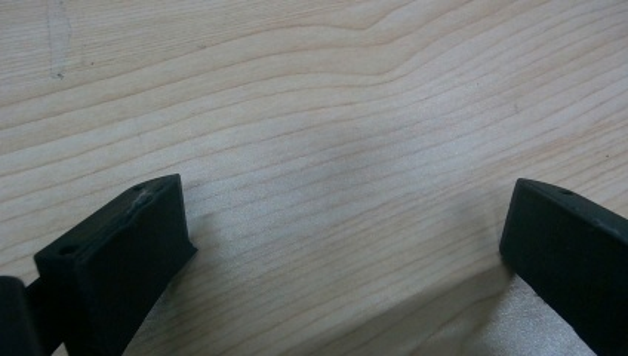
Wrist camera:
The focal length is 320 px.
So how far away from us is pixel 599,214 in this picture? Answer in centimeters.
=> Roughly 6.4 centimeters from the viewpoint.
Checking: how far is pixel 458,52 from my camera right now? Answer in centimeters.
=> Roughly 12.9 centimeters from the viewpoint.
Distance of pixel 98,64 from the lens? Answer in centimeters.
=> About 12.5 centimeters.
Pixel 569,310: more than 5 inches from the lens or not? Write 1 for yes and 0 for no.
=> 0
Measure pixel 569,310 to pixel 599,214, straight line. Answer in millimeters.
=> ~21 millimeters
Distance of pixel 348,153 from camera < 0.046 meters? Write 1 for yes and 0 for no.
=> 0
